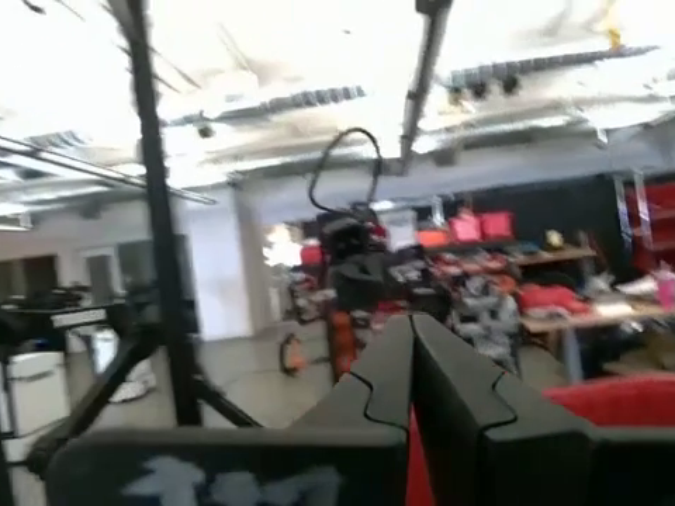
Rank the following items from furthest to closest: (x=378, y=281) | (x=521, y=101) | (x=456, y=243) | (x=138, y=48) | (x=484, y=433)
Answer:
(x=521, y=101) → (x=456, y=243) → (x=138, y=48) → (x=378, y=281) → (x=484, y=433)

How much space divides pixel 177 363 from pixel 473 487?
30.12 inches

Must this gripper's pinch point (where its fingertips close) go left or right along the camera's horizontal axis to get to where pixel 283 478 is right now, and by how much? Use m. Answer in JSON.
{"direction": "left", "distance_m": 0.021}

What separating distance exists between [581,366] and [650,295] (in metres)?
0.552

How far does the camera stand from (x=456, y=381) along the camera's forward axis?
6.9 cm

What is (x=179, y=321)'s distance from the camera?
2.483 ft

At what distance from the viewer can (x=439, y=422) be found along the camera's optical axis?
75 mm

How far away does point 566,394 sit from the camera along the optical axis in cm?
53.0

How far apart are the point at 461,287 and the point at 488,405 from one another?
90.88 inches

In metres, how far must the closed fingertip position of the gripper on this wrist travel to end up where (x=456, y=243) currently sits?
2.229

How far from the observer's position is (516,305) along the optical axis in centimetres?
232.6

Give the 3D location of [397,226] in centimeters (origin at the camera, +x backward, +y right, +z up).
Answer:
(-241.2, 32.1, 13.8)

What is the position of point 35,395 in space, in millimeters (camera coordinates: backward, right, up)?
(-3420, -2203, -1045)

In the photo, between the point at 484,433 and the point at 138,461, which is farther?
the point at 484,433

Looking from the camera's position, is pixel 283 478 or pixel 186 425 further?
pixel 186 425

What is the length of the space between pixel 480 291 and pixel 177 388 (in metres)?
1.788

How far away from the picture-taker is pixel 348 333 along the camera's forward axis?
101.95 inches

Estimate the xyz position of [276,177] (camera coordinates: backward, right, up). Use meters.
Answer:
(-5.199, -0.685, 0.851)

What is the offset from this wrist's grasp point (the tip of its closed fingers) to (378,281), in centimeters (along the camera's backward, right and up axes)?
(-40.4, 3.1, -1.4)

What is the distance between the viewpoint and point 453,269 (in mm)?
2295

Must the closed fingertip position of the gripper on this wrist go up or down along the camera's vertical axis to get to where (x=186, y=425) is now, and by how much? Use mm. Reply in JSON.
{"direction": "down", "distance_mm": 266}

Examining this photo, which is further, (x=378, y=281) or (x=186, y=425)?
(x=186, y=425)

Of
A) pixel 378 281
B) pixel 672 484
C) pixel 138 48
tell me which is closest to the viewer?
pixel 672 484

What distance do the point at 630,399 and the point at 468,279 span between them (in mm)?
1795

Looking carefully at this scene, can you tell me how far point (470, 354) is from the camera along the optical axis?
79 mm

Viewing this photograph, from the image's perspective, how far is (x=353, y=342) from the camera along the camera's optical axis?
8.437ft
